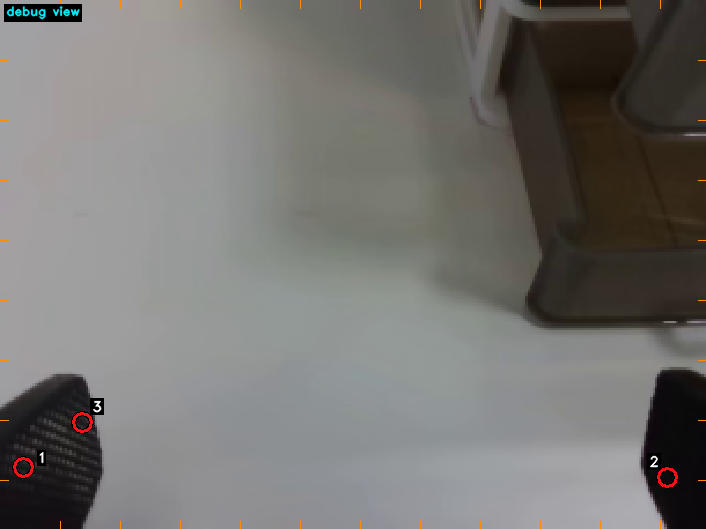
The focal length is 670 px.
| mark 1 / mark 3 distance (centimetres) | 1.8 |
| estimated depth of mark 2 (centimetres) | 11.3 |
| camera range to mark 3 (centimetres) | 11.6 |
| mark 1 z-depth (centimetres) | 9.8 |
